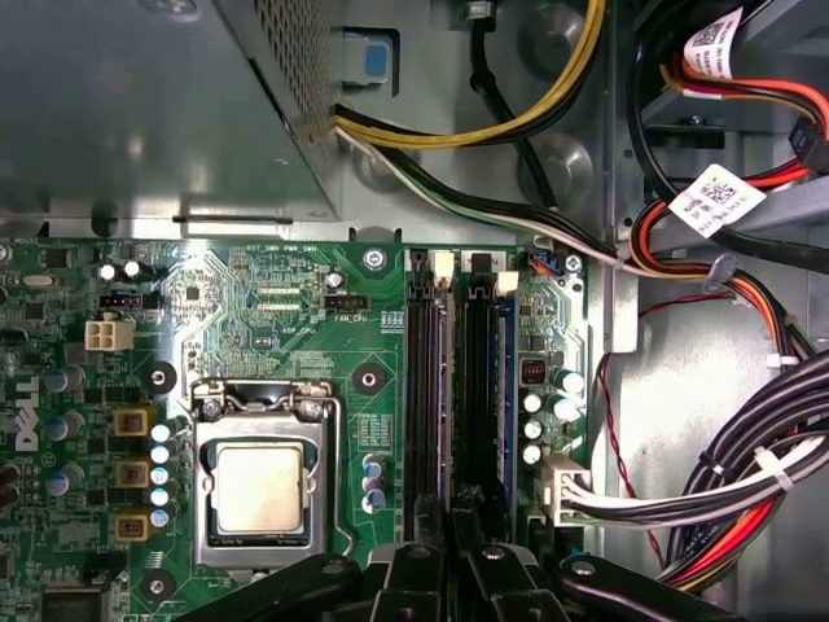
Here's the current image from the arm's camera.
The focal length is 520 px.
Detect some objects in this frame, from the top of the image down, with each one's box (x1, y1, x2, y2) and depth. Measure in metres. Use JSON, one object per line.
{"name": "yellow black cable", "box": [335, 0, 606, 149], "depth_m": 0.135}
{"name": "green motherboard", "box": [0, 238, 588, 622], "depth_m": 0.182}
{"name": "white power connector", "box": [84, 320, 135, 352], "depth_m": 0.169}
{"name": "black cable bundle", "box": [667, 352, 829, 575], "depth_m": 0.136}
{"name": "white power connector", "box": [535, 454, 591, 527], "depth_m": 0.166}

